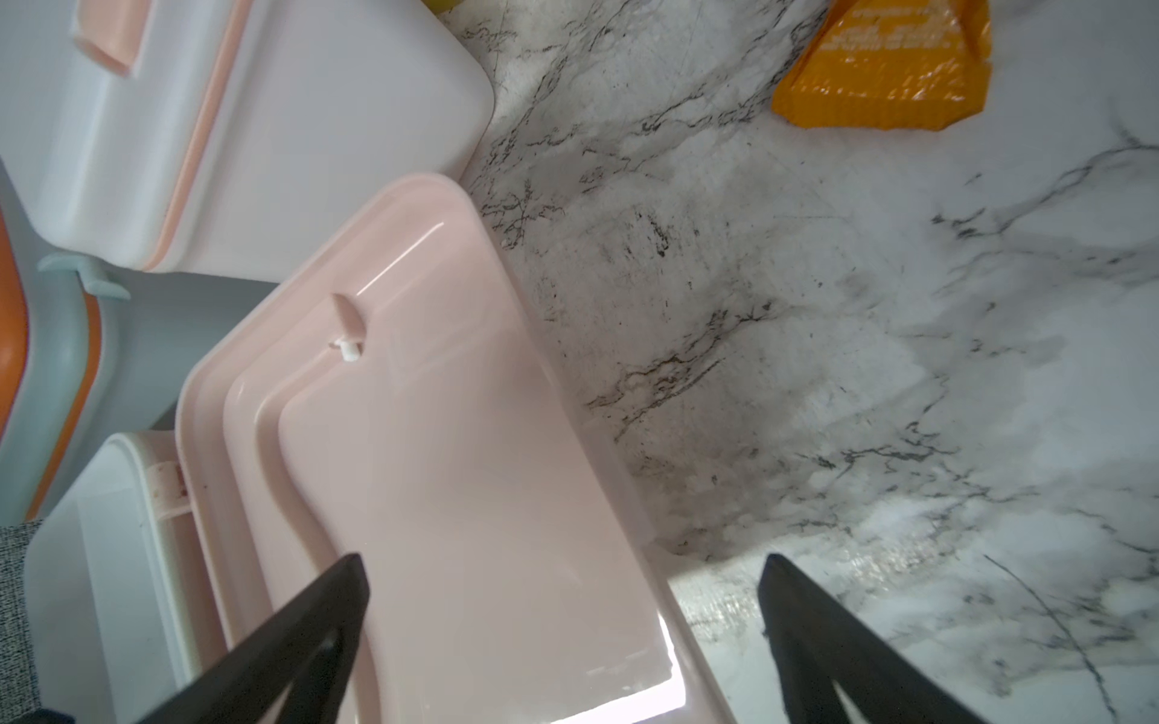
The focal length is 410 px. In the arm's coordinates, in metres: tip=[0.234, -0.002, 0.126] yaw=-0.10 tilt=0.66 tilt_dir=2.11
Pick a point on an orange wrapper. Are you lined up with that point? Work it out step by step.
Orange wrapper: pixel (891, 69)
Spot straight below the gripper: (665, 473)
Error right in the picture: about 0.088 m
Error up in the picture: about 0.152 m
Picture right, in the arm's axes = (cos(yaw), sin(yaw)) = (cos(-0.10), sin(-0.10)) = (0.995, -0.100)
Picture up, in the arm's axes = (-sin(yaw), cos(yaw)) = (0.100, 0.995)
Move = error right * picture right + error up * picture up = 0.088 * (0.995, -0.100) + 0.152 * (0.100, 0.995) = (0.103, 0.142) m
Goal = tip + move = (0.234, -0.002) + (0.103, 0.142) = (0.337, 0.140) m
Length of the move = sqrt(0.103^2 + 0.142^2) = 0.175 m
Lined up (within 0.02 m)? 0.175 >= 0.02, so no
